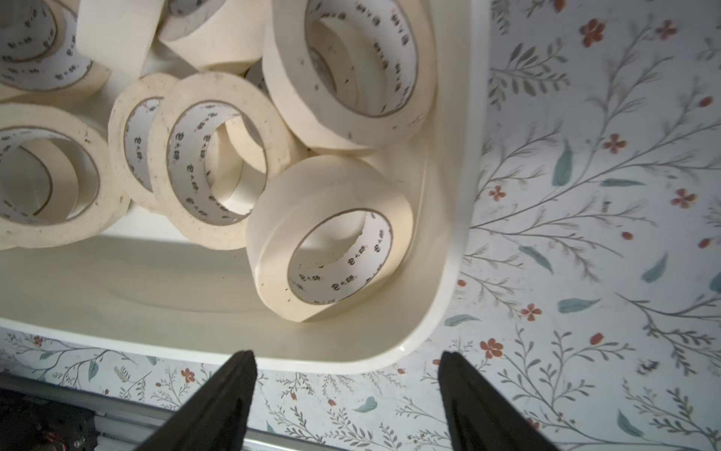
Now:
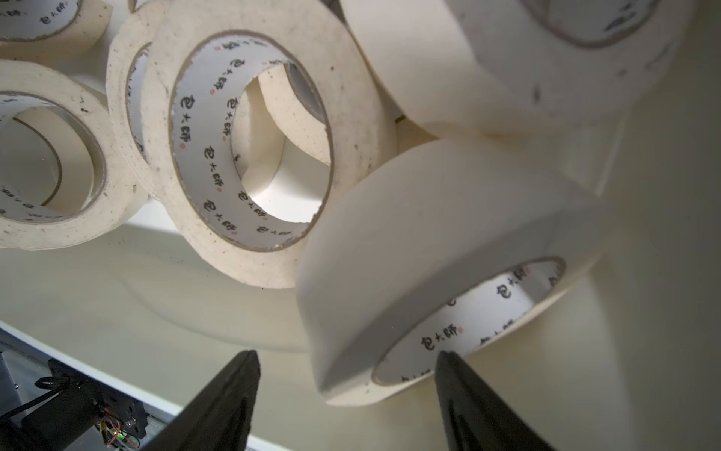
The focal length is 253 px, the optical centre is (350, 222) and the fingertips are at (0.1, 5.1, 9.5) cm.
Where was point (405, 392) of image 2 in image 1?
[323, 316]
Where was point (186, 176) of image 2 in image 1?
[175, 181]
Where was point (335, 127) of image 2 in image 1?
[267, 150]
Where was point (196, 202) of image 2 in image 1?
[181, 198]
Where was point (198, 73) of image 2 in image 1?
[188, 120]
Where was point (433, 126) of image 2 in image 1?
[318, 149]
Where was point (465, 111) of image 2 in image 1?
[327, 142]
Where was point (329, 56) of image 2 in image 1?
[264, 116]
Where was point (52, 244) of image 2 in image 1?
[47, 243]
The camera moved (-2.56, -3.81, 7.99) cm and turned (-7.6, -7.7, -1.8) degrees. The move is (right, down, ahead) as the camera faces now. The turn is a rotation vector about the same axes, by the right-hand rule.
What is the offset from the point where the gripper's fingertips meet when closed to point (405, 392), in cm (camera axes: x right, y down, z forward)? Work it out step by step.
In image 1: (323, 316)
Lens distortion: small
With the camera's turn undone = (323, 316) rotated by (7.6, 7.7, 1.8) degrees = (355, 279)
Shift in y = 279 - 392 = -113 px
Pixels from centre = 279 - 222 = 57 px
Depth = (focal length × move down - pixels from centre × move ahead) / shift = (253 × (-3.81) - 57 × 7.99) / (-113) = (-963.93 - 455.43) / (-113) = -1419.36 / (-113) = 12.6 cm
Right of the camera ≈ 2.8 cm
Down from the camera ≈ 7.9 cm
Offset = (right, down, depth) - fingertips = (2.8, 7.9, 12.6) - (0.1, 5.1, 9.5) = (2.7, 2.8, 3.1) cm
Would closing now pinch that exact spot? no
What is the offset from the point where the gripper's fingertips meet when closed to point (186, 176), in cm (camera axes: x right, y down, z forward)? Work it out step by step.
In image 1: (175, 181)
Lens distortion: small
With the camera's turn undone = (175, 181) rotated by (7.6, 7.7, 1.8) degrees = (219, 145)
Shift in x = 219 - 186 = 33 px
Pixels from centre = 219 - 350 = -131 px
Depth = (focal length × move right - pixels from centre × move ahead) / shift = (253 × (-2.56) - (-131) × 7.99) / 33 = (-647.68 - (-1046.69)) / 33 = 399.01 / 33 = 12.1 cm
Right of the camera ≈ -7.8 cm
Down from the camera ≈ -2.0 cm
Offset = (right, down, depth) - fingertips = (-7.8, -2.0, 12.1) - (0.1, 5.1, 9.5) = (-7.9, -7.1, 2.6) cm
Would closing now pinch that exact spot? no
